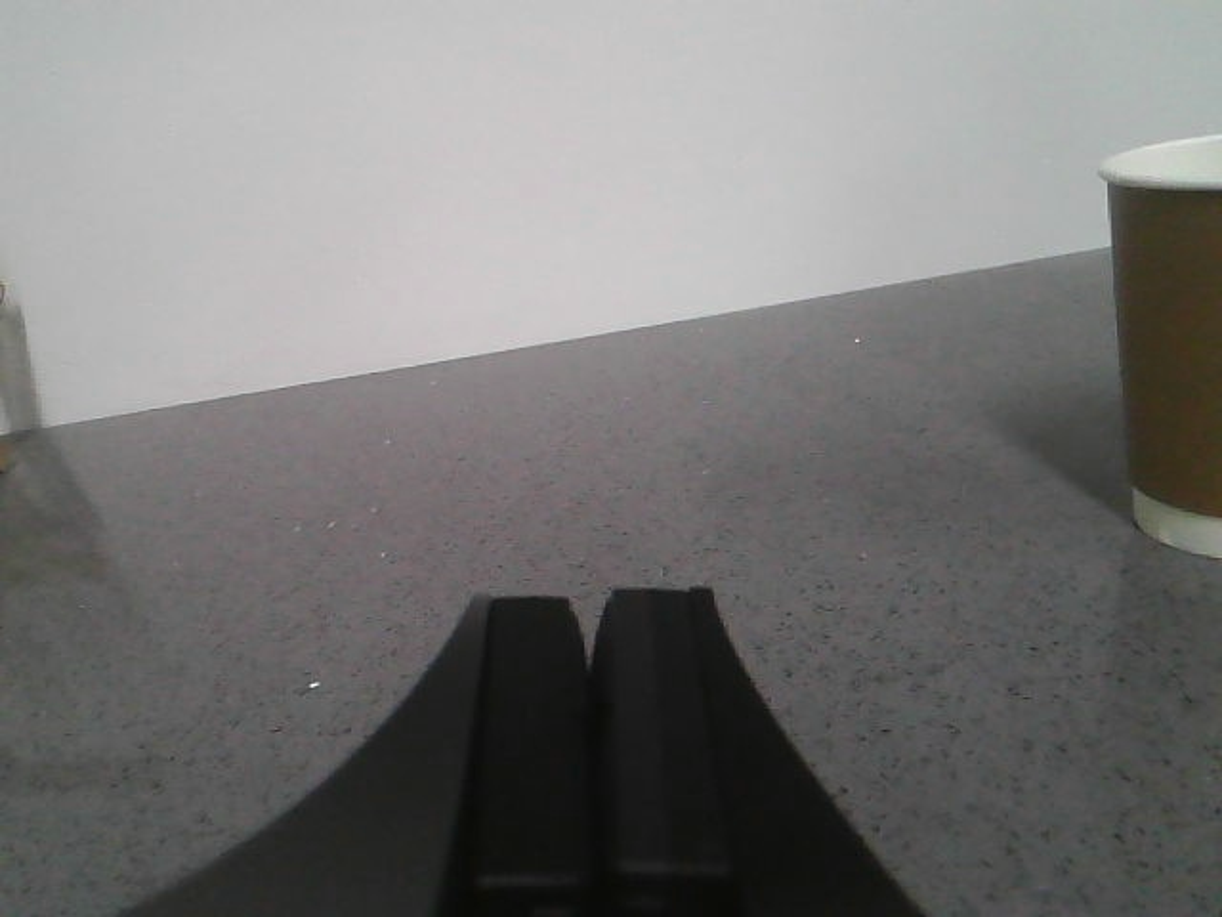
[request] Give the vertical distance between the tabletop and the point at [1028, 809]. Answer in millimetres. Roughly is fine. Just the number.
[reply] 0
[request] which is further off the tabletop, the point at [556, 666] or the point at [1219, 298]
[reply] point at [556, 666]
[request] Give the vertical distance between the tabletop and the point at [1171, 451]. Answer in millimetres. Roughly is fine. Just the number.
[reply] 34
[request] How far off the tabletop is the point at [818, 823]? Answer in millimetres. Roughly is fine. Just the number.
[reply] 131
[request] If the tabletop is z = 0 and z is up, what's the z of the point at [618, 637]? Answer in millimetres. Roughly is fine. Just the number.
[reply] 133
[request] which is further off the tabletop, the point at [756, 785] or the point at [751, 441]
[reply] point at [756, 785]
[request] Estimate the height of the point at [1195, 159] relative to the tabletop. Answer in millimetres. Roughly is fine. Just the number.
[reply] 124
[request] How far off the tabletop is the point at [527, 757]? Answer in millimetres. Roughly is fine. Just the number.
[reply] 133
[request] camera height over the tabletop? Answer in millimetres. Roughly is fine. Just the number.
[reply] 191
